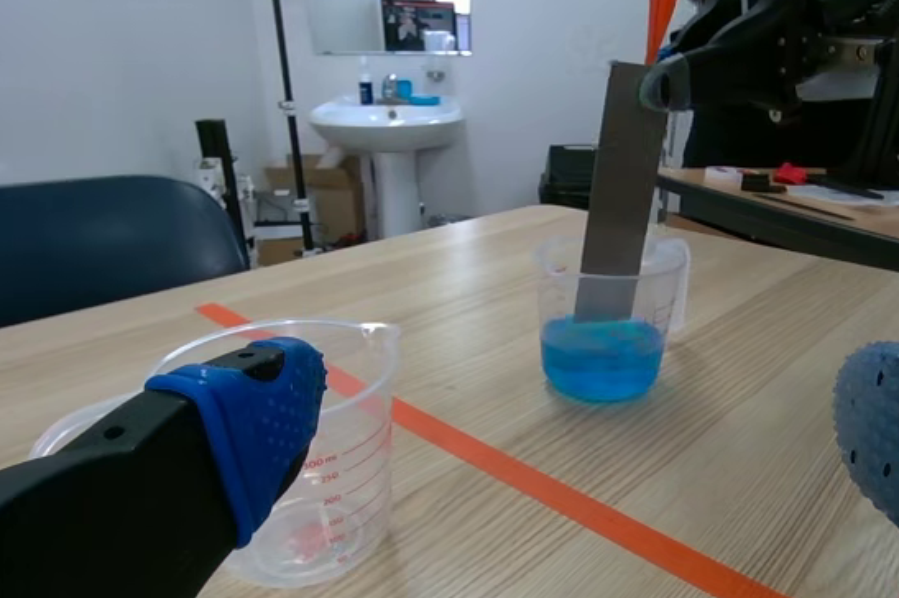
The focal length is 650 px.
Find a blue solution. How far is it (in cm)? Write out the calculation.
Location: (595, 362)
Edges: (543, 356), (659, 364)
Apparent size = sqrt((659 - 543)^2 + (364 - 356)^2) = 116 px
Real size ≈ 7.2 cm
Depth = focal length * real size / apparent size = 650 * 7.2 / 116 = 40.3 cm
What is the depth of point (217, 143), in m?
1.738
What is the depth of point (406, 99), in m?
2.465
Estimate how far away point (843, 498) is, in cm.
32.0
